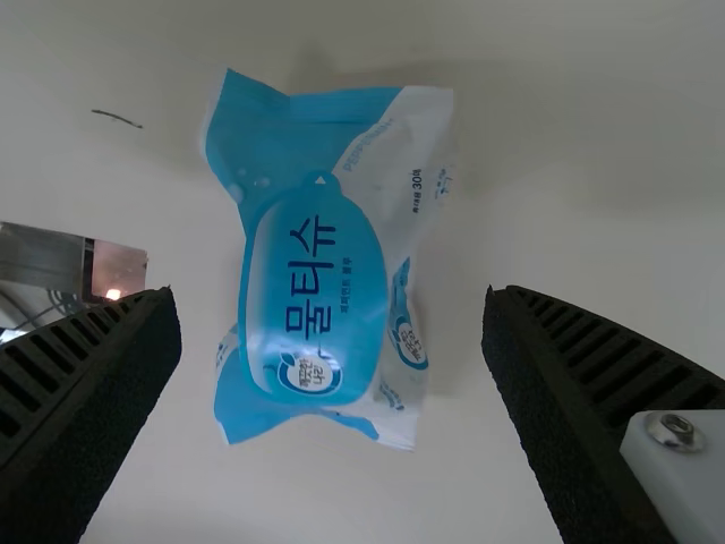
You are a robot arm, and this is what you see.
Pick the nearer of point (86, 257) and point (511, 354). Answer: Point (511, 354)
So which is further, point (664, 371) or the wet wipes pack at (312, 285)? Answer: The wet wipes pack at (312, 285)
